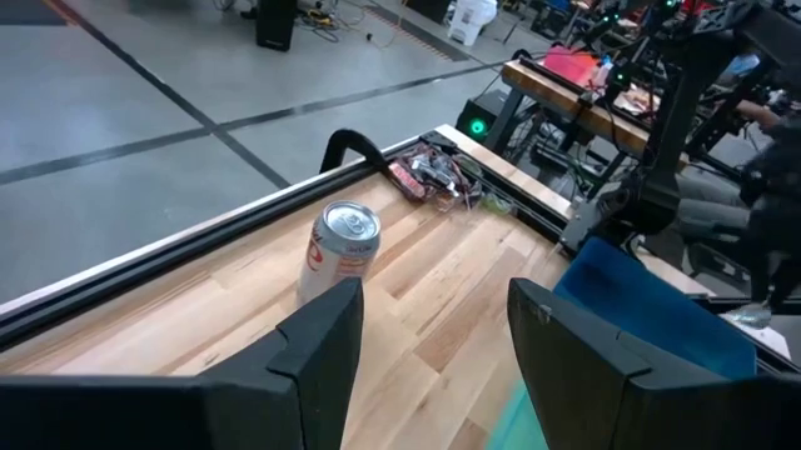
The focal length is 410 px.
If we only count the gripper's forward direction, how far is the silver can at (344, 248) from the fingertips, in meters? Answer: 0.240 m.
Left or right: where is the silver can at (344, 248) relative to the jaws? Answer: Left.
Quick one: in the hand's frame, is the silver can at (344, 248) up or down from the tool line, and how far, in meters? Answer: Down 0.085 m.
